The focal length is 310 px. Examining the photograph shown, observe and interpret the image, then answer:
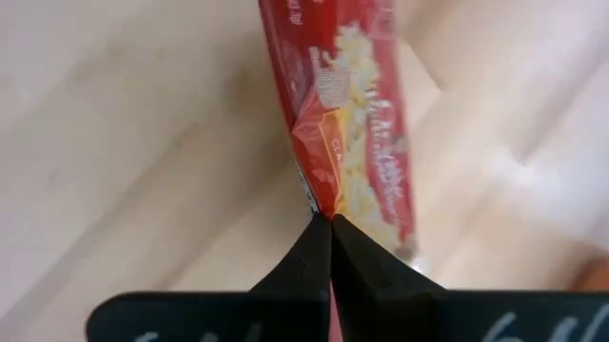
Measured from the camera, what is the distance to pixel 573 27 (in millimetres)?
222

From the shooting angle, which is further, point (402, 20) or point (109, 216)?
point (402, 20)

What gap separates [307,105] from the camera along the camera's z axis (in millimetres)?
107

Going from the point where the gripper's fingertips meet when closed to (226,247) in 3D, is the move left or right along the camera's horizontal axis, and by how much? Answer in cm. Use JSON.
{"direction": "left", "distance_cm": 4.9}

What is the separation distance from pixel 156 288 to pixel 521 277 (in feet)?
0.91

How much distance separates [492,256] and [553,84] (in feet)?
0.45

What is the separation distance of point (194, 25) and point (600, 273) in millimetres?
359

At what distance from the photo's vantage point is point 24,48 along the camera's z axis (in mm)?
113

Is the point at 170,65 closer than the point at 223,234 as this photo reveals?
Yes

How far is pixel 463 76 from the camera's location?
192 mm

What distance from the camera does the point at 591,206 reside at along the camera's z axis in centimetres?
27.3

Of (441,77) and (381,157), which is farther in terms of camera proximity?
(441,77)

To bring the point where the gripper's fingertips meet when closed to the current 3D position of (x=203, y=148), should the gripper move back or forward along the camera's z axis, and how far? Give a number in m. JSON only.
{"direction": "forward", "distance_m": 0.033}

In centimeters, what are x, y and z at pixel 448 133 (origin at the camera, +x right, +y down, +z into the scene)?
(9.3, -2.5, 19.6)

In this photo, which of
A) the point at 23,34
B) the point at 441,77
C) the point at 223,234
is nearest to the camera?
the point at 23,34

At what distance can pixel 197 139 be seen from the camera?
0.460ft

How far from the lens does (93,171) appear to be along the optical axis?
128 millimetres

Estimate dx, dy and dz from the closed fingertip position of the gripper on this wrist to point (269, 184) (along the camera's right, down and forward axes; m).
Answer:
(-0.027, -0.012, 0.048)

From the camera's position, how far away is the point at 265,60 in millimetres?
144

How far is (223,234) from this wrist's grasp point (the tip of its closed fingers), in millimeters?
68

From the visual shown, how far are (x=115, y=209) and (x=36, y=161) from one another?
1.33 inches

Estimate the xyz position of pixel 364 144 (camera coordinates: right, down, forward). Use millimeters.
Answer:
(26, -12, 130)

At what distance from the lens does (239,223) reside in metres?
0.15

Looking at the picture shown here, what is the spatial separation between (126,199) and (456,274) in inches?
8.60

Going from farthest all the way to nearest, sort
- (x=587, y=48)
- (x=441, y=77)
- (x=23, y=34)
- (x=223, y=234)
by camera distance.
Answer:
1. (x=587, y=48)
2. (x=441, y=77)
3. (x=223, y=234)
4. (x=23, y=34)

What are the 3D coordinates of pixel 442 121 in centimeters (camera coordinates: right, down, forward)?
(8.8, -3.2, 19.2)

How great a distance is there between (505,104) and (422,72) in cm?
7.7
